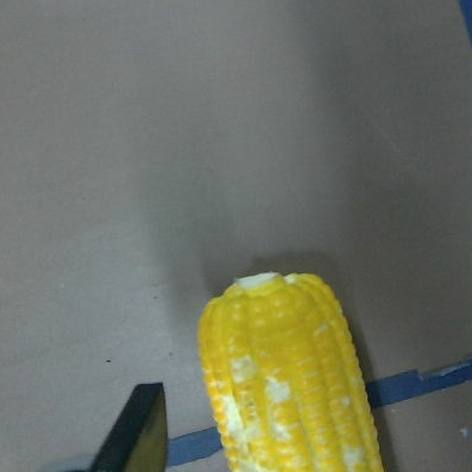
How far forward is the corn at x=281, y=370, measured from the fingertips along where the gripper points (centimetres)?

Roughly 0.7 centimetres

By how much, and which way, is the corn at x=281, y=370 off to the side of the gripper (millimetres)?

Left 15 millimetres

